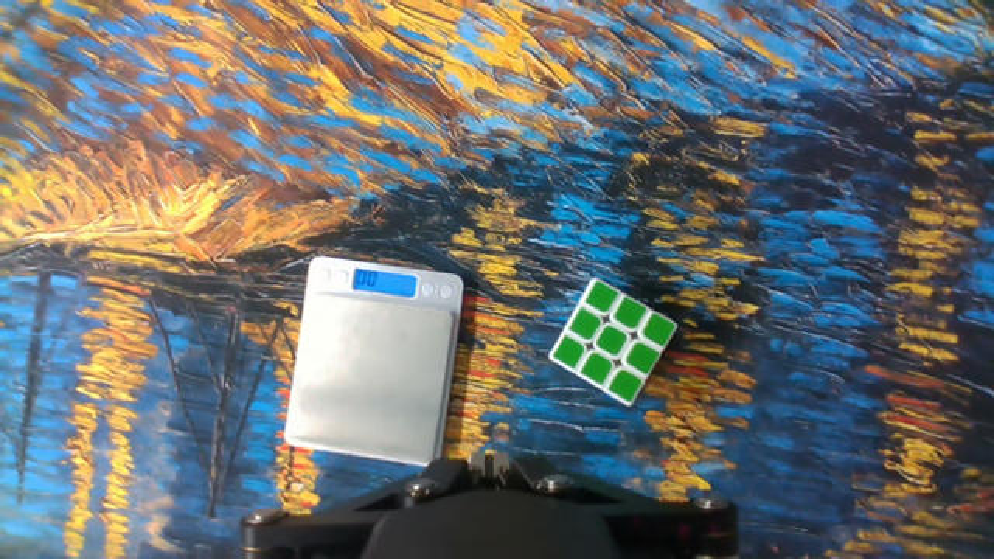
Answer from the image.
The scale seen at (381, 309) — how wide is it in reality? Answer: 10.3cm
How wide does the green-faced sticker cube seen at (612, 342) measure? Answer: 5.5cm
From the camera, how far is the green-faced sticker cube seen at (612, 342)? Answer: 40.5cm
